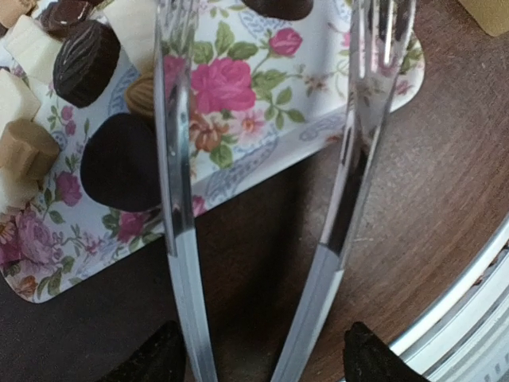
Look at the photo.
the chocolate at (87, 59) side-to-side offset from the gripper axis (centimetres; count left as positive) = 7
distance from fingertips to the flowered tray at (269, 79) (centimetres) = 10
required vertical gripper shift to the chocolate at (87, 59), wrist frame (centimetres; use signs: + is up) = 10
the chocolate at (87, 59) forward offset from the gripper tips along the tool axis (centimetres) = 3
